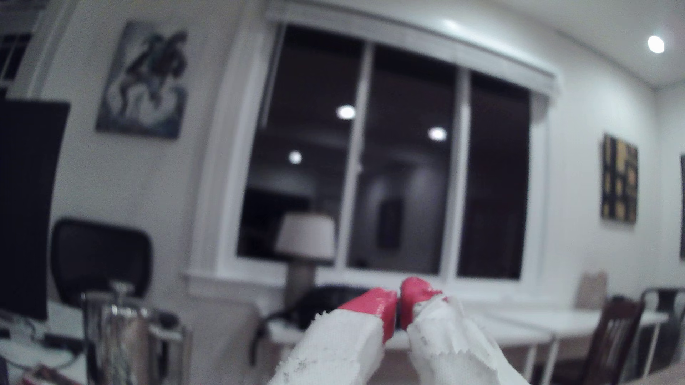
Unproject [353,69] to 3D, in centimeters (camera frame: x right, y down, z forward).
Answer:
(-2.5, -50.5, 162.0)

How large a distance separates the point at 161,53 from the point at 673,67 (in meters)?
2.768

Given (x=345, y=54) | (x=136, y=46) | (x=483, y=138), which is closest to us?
(x=136, y=46)

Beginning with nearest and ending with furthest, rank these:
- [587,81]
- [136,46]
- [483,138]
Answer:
[136,46] → [483,138] → [587,81]

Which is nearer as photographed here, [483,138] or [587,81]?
[483,138]

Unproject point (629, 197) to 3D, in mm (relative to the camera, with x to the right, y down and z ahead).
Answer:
(1532, -24, 2061)

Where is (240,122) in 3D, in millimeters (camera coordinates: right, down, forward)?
(-402, -268, 1430)

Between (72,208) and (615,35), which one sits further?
(615,35)

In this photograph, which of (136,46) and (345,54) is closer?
(136,46)

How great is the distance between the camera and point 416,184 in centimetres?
168.7

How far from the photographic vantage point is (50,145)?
0.503 meters

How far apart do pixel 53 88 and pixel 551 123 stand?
2.178 metres

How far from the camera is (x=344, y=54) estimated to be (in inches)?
63.47

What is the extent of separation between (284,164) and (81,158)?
76.7 cm

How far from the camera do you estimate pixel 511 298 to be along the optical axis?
1765 mm

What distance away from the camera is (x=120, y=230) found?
1217 millimetres

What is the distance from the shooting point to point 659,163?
2203mm

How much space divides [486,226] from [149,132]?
53.49 inches

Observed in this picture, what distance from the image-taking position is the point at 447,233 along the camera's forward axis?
171.7 centimetres

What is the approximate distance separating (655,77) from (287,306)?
2.562m

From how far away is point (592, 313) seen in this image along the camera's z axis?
1811mm

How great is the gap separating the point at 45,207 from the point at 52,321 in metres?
0.386

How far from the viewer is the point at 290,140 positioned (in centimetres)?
153.1
